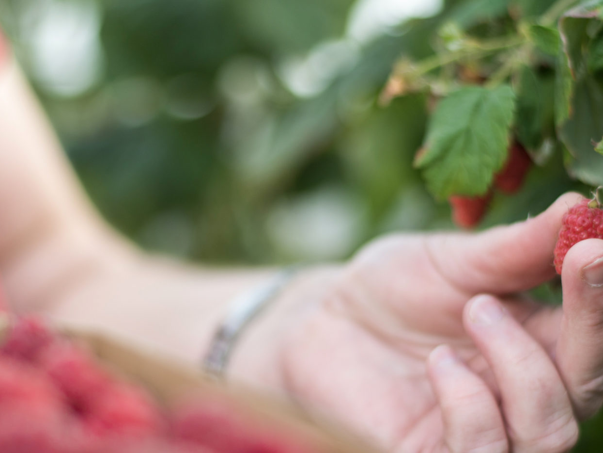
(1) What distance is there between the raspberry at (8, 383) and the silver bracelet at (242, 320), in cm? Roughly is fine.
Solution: 9 centimeters.
